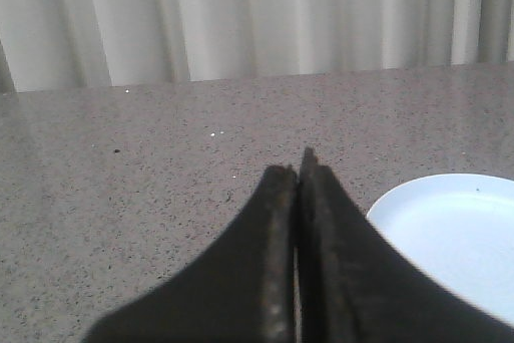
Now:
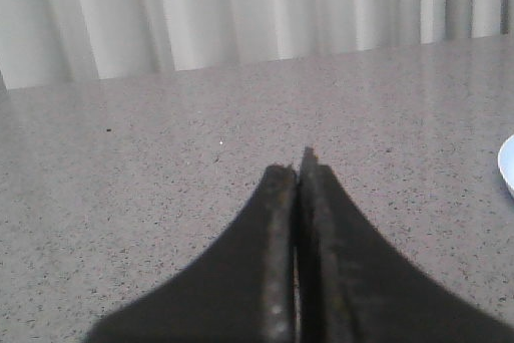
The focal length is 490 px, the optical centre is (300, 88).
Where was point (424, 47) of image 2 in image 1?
[454, 69]
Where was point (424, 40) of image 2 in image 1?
[455, 61]
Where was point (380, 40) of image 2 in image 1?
[407, 58]
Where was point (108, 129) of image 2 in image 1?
[116, 149]
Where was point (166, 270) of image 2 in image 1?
hidden
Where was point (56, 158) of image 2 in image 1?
[60, 181]
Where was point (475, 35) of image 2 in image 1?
[510, 58]
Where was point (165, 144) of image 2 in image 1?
[175, 172]
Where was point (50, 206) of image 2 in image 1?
[49, 241]
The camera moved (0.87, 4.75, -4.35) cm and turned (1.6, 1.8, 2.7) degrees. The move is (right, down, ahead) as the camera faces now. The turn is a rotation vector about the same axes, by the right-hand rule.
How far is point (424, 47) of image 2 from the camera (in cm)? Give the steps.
Match in image 1: (454, 69)
Lens distortion: small
Corrected for the turn = (454, 69) rotated by (-1.6, -1.8, -2.7) degrees = (436, 76)
Parallax in y = 76 - 47 = 29 px
Pixels from centre = 76 - 88 = -12 px
Depth = (focal length × move down - pixels from centre × move ahead) / parallax = (490 × 4.75 - (-12) × (-4.35)) / 29 = (2327.5 - 52.2) / 29 = 2275.3 / 29 = 78.5 cm
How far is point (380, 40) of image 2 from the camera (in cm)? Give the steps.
Match in image 1: (407, 58)
Lens distortion: small
Corrected for the turn = (407, 58) rotated by (-1.6, -1.8, -2.7) degrees = (390, 67)
Parallax in y = 67 - 40 = 27 px
Pixels from centre = 67 - 88 = -21 px
Depth = (focal length × move down - pixels from centre × move ahead) / parallax = (490 × 4.75 - (-21) × (-4.35)) / 27 = (2327.5 - 91.35) / 27 = 2236.15 / 27 = 82.8 cm
